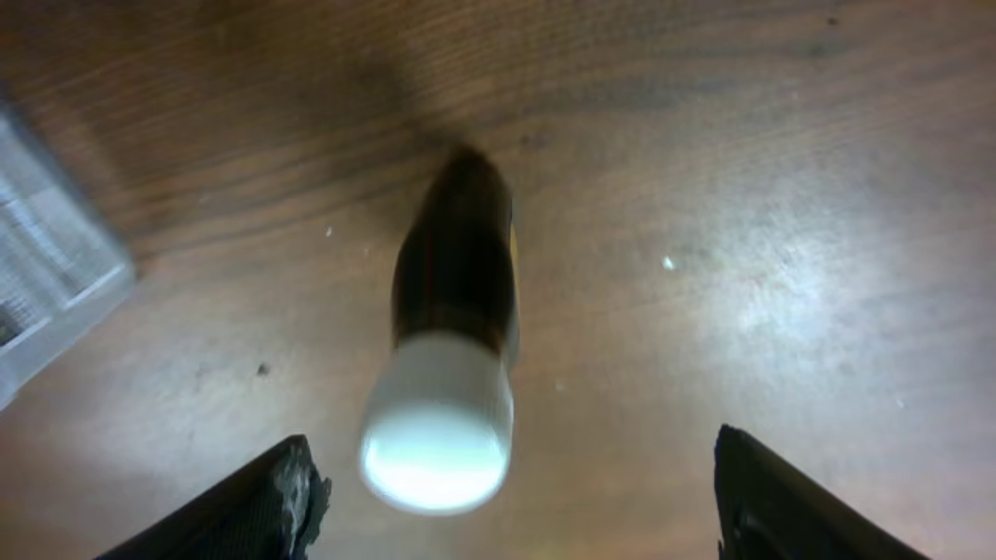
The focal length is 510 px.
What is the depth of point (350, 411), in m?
0.24
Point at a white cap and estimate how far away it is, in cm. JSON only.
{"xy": [438, 422], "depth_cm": 9.3}
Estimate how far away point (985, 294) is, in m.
0.20
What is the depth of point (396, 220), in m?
0.19
